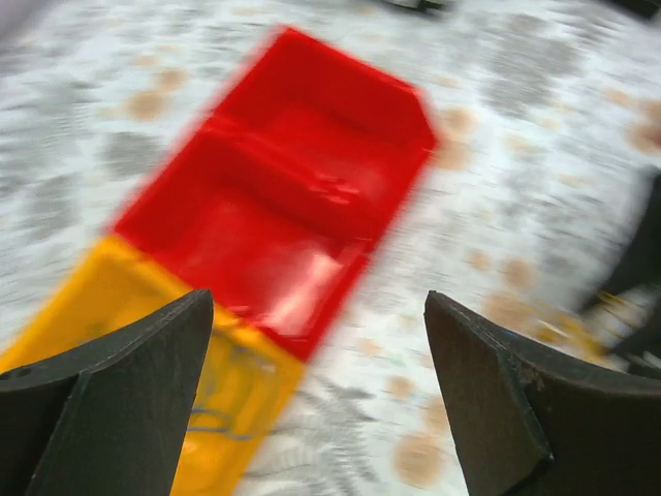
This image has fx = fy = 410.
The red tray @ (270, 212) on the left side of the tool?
yes

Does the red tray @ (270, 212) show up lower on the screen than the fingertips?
no

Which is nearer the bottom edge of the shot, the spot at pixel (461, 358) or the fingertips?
the spot at pixel (461, 358)

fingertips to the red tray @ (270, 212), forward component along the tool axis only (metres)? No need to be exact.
0.19

